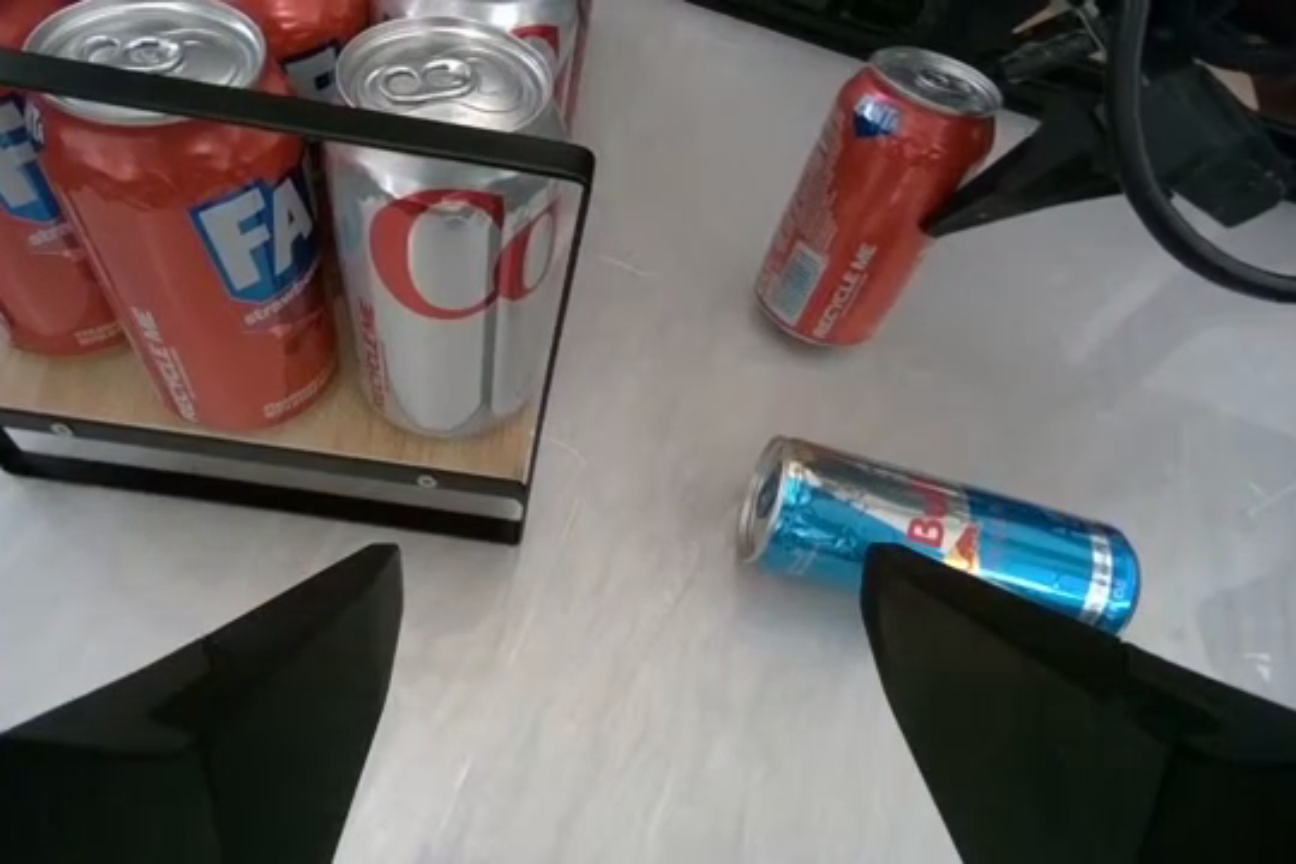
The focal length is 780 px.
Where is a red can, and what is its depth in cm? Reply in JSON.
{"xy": [908, 140], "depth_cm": 28.2}
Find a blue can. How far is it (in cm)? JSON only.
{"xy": [831, 502], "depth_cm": 27.7}
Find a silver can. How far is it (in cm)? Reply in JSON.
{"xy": [442, 224], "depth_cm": 19.1}
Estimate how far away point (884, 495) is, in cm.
28.0
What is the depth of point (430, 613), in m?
0.289
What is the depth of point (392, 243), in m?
0.197
